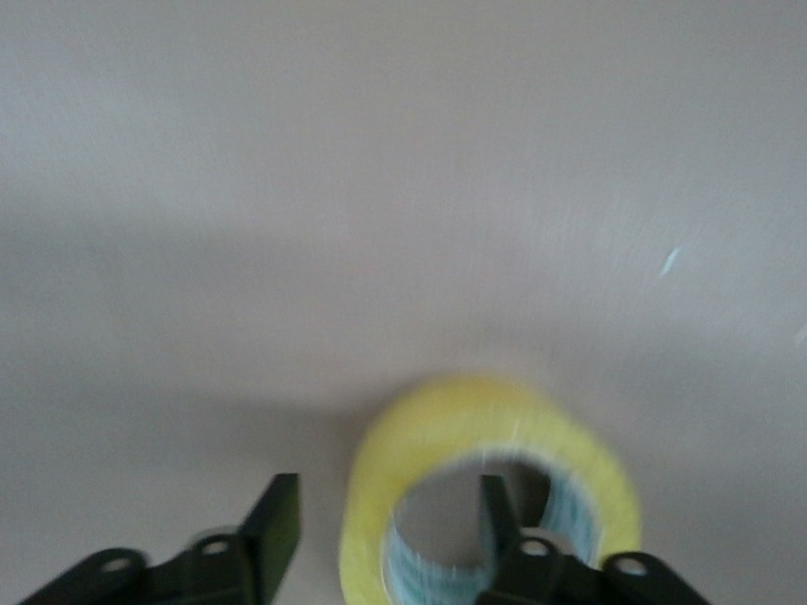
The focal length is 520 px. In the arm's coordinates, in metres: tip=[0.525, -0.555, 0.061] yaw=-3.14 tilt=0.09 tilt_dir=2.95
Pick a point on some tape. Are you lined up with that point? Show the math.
Tape: pixel (448, 428)
Where the gripper would land: (386, 495)
Offset right in the picture ≈ 0.022 m
Offset up in the picture ≈ 0.022 m
Picture right, in the arm's axes = (cos(yaw), sin(yaw)) = (cos(-3.14), sin(-3.14)) = (-1.000, -0.002)
Picture up, in the arm's axes = (-sin(yaw), cos(yaw)) = (0.002, -1.000)
Move = offset right × picture right + offset up × picture up = 0.022 × (-1.000, -0.002) + 0.022 × (0.002, -1.000) = (-0.022, -0.022) m
New position = tip + move = (0.525, -0.555) + (-0.022, -0.022) = (0.503, -0.577) m
Length of the move = √((-0.022)² + (-0.022)²) = 0.031 m
Lined up (within 0.02 m)? 0.031 ≥ 0.02, so no
